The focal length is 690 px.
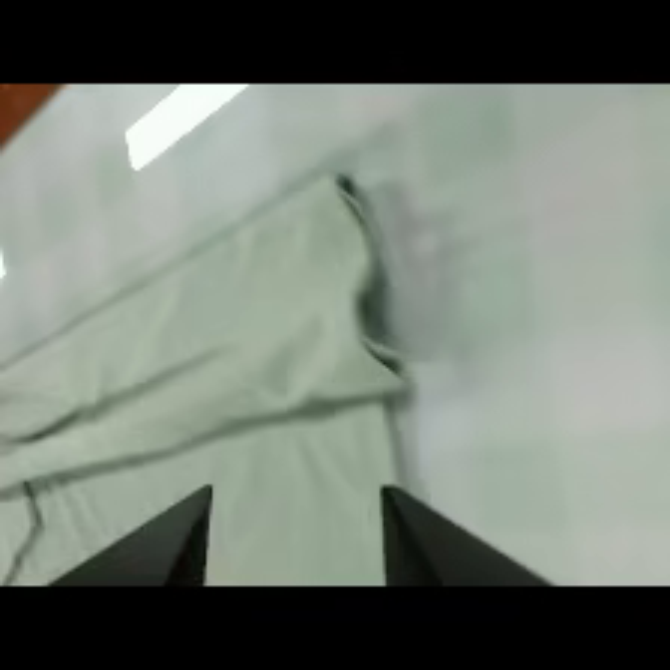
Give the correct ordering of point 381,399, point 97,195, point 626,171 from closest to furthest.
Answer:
1. point 626,171
2. point 381,399
3. point 97,195

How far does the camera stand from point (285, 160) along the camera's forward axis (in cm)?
36.5

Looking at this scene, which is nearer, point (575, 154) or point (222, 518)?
point (575, 154)

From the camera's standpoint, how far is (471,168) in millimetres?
291

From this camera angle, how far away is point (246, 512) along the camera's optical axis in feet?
1.397

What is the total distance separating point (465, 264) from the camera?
11.80 inches

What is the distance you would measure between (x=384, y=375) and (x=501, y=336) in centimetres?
6.2

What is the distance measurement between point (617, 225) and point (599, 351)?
4.7cm

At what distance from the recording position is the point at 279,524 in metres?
0.405

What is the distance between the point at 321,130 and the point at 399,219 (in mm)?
66

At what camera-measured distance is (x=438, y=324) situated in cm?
31.3

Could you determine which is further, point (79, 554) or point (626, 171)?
point (79, 554)

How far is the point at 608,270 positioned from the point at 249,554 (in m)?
0.271

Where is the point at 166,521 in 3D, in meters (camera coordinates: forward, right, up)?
(0.165, -0.030, -0.036)

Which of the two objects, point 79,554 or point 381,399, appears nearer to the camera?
point 381,399

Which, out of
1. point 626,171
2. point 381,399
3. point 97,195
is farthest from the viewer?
point 97,195

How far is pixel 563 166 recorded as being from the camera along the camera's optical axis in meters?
0.265

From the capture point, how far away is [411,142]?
0.311 m

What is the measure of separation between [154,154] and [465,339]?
0.251m

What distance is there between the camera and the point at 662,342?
249mm

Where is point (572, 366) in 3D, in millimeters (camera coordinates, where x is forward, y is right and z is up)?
(273, 112, 2)

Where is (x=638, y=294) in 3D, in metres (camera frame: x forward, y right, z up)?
(0.252, 0.127, 0.028)

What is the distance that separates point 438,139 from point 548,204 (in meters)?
0.060
